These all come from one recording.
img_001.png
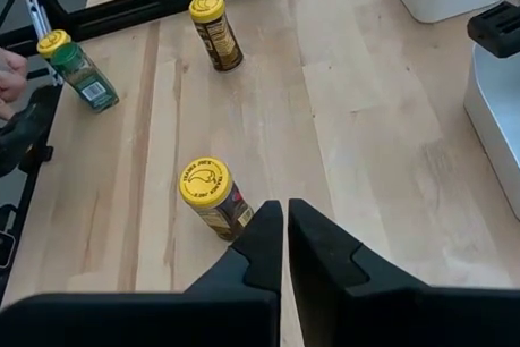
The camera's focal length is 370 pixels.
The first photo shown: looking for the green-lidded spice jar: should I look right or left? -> left
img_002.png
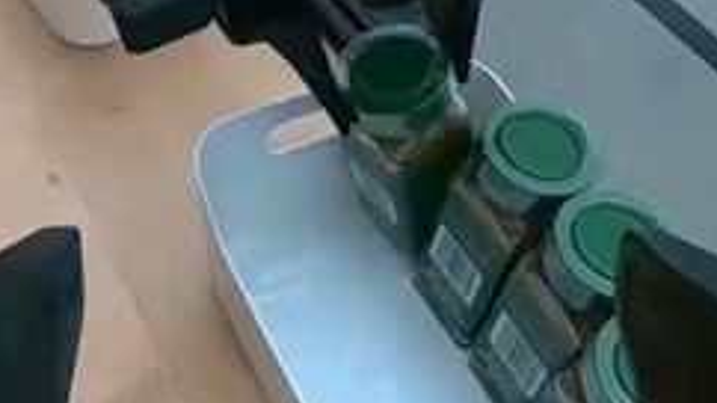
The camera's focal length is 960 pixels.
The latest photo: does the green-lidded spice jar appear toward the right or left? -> right
